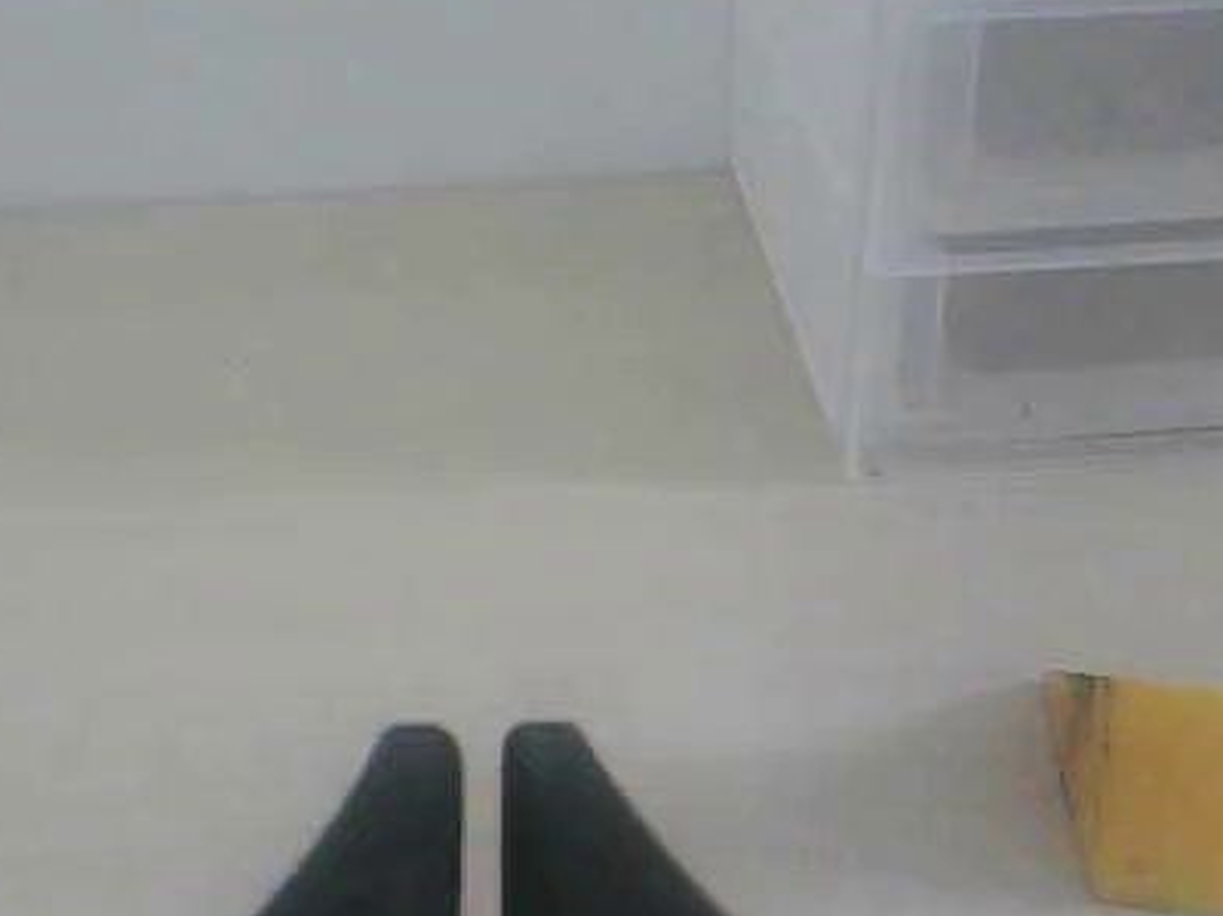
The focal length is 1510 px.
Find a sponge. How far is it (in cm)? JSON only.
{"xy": [1172, 785], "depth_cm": 32.0}
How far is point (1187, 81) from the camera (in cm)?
41.0
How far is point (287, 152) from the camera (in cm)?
66.7
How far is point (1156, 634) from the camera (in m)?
0.404
